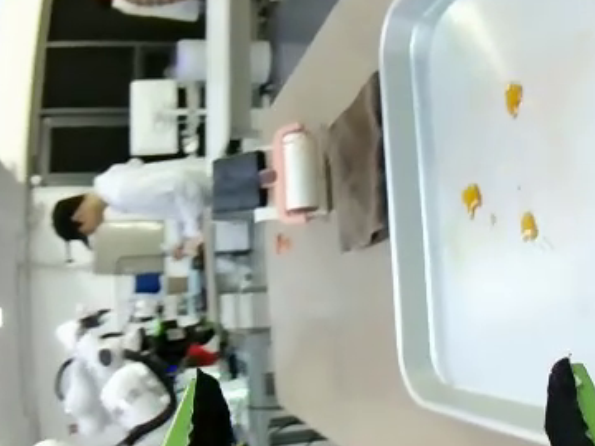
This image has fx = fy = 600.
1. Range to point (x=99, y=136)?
515 cm
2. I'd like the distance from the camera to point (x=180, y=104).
448 cm
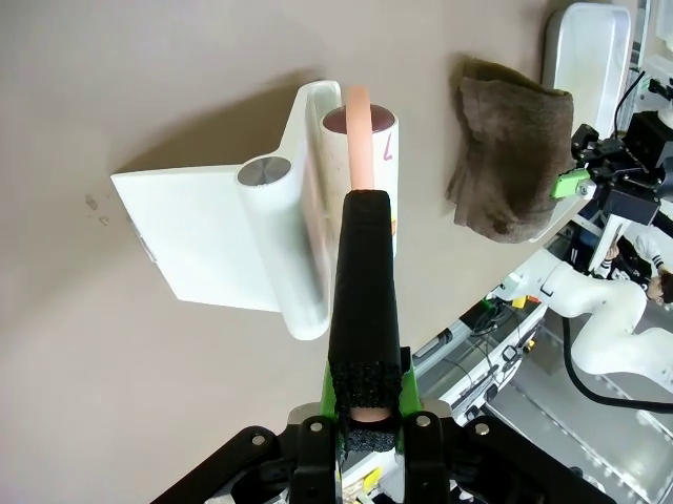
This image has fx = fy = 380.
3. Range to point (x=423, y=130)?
30 cm
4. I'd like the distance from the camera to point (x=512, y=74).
27 cm
